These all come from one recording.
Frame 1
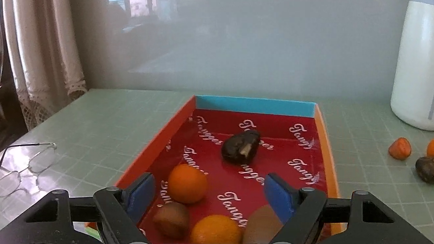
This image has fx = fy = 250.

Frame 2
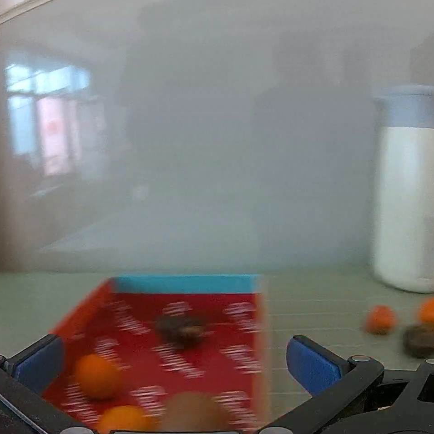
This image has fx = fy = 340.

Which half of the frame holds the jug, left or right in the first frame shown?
right
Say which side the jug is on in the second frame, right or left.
right
